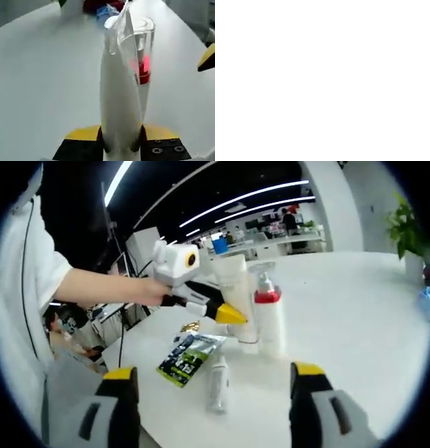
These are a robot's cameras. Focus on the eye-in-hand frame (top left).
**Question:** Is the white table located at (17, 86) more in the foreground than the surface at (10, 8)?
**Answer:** yes

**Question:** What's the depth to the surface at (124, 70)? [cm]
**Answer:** 7.5 cm

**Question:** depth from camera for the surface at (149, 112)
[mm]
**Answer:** 247 mm

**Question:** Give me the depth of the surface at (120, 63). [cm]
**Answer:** 7.3 cm

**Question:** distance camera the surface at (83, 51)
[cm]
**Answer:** 43.0 cm

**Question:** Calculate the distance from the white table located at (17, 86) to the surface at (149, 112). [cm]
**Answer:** 29.4 cm

